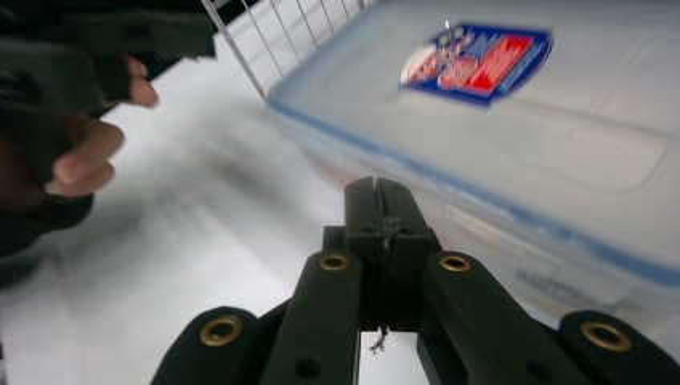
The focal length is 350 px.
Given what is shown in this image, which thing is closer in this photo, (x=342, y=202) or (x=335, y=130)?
(x=335, y=130)

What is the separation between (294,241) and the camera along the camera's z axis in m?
0.23

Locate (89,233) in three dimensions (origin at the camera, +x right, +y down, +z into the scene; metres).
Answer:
(-0.217, 0.036, 0.299)

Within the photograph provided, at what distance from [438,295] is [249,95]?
338 mm

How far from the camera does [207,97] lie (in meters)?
0.39

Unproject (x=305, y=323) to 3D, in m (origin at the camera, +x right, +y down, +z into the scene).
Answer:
(-0.006, 0.022, 0.059)

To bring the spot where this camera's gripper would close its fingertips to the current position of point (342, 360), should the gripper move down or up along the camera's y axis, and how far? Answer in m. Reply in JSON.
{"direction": "down", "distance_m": 0.018}

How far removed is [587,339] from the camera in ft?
0.19

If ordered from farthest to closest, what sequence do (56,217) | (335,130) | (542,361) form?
(56,217)
(335,130)
(542,361)

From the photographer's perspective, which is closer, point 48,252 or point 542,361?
point 542,361

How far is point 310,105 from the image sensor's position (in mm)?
175

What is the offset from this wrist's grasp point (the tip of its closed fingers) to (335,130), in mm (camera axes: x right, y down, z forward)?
(-10, -34, 44)

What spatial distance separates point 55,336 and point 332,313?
0.903ft

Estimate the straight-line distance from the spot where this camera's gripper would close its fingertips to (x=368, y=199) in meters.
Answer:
0.02

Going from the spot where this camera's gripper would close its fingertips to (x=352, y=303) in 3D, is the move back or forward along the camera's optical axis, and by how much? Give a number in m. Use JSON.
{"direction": "back", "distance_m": 0.049}

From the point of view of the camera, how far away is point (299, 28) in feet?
1.40

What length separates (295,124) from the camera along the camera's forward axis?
170mm

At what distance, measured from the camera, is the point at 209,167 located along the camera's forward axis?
305 mm

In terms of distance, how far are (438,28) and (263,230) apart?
0.16 metres

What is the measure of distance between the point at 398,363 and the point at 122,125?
41.2 cm

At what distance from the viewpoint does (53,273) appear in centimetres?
28.1

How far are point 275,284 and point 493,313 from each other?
16.6 centimetres

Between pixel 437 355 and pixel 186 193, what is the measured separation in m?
0.27

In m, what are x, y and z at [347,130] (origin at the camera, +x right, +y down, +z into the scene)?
(0.003, -0.027, 0.155)

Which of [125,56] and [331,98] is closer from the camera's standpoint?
[331,98]

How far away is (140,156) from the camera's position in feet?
1.16

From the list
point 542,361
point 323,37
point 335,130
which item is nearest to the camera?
point 542,361
